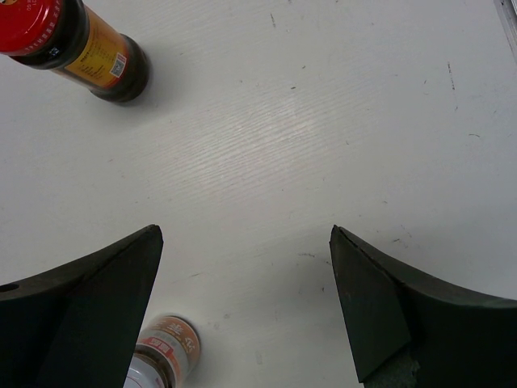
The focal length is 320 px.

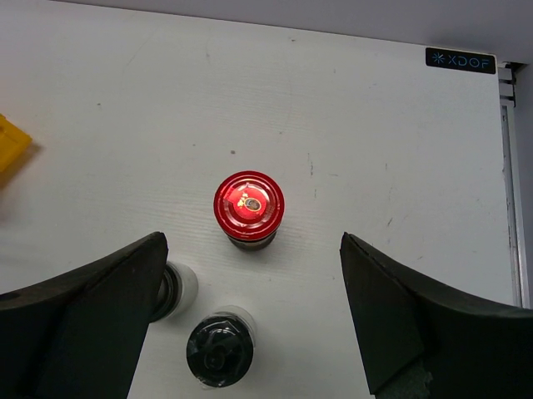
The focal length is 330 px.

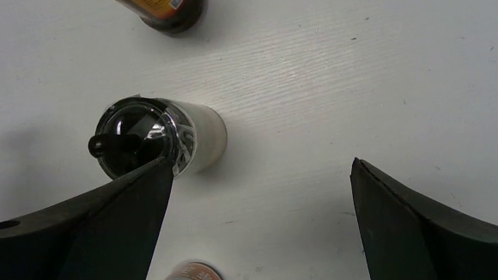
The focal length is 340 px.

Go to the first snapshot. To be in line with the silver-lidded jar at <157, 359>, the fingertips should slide 7.5 cm to the left.
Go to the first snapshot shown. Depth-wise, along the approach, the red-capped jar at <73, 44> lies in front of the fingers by 14.1 cm.
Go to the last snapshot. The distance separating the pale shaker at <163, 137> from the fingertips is 9.7 cm.
